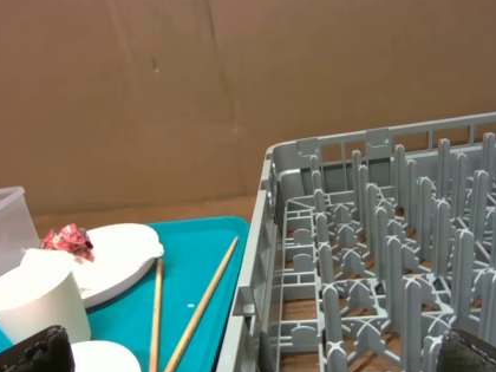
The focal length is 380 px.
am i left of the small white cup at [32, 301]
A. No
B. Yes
A
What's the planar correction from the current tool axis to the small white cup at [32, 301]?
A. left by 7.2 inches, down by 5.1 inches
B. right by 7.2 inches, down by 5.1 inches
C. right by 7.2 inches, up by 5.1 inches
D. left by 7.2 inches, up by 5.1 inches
A
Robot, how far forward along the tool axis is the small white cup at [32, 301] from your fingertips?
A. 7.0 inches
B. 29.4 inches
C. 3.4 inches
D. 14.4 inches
A
